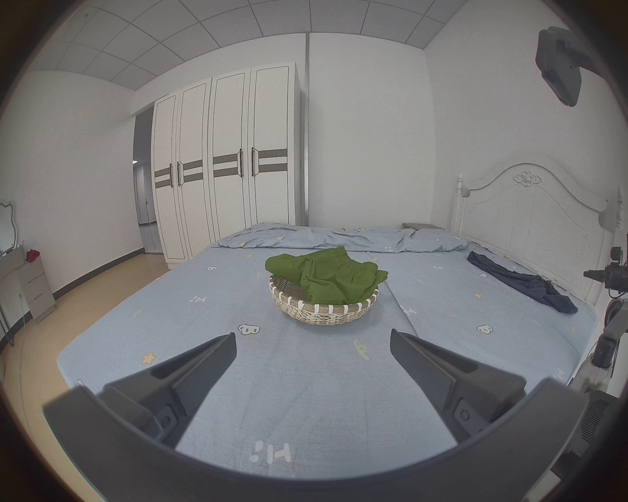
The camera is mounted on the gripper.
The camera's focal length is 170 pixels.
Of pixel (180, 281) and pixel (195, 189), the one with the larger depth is pixel (195, 189).
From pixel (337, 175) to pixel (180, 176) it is 1.64 metres.
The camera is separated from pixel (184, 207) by 1.42 metres.
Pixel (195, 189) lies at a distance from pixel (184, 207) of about 0.23 metres.
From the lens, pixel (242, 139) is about 1.22 metres away.
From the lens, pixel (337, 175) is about 1.77 metres away.
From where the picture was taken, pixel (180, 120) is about 1.13 metres away.
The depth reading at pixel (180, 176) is 1.32 metres.
